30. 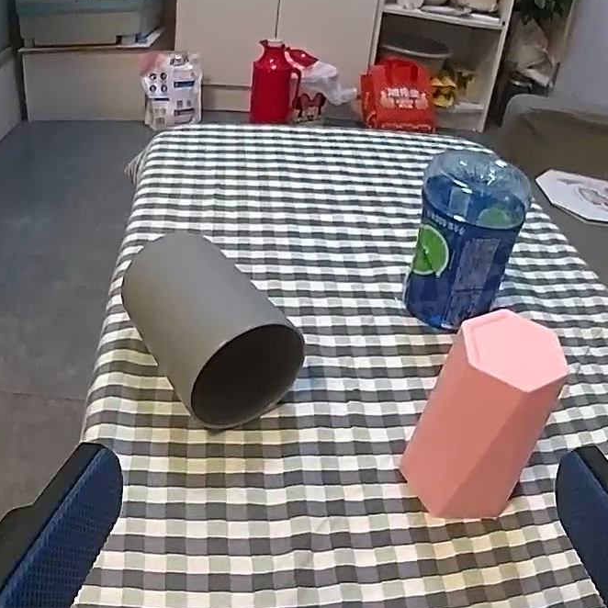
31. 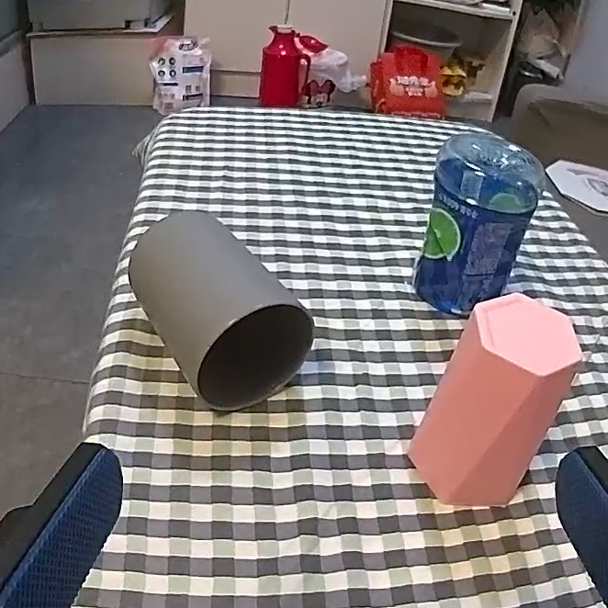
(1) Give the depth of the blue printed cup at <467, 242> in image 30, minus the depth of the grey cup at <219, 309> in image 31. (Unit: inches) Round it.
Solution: 3
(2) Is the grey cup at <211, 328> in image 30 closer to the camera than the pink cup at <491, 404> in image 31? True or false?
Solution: false
